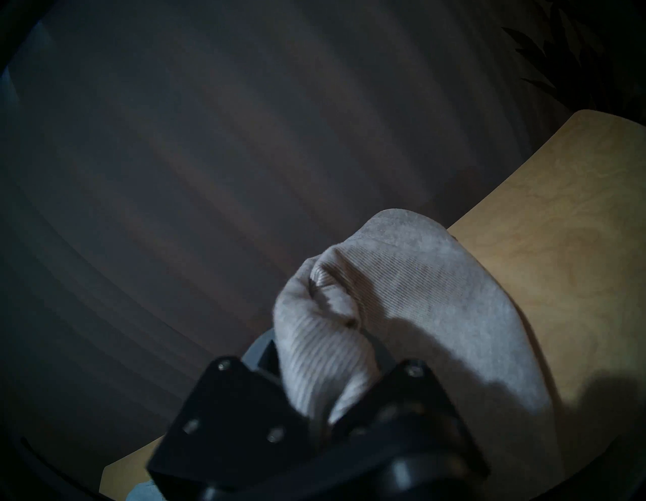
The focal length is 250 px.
How far from the camera would you say the point at (135,457) is? (in metres)
=> 0.367 meters
How far from the camera would you say the point at (247,112) is? (in metres)
=> 0.615 meters
How far from the camera would you say the point at (138,428) is? (in metres)
=> 1.119 meters
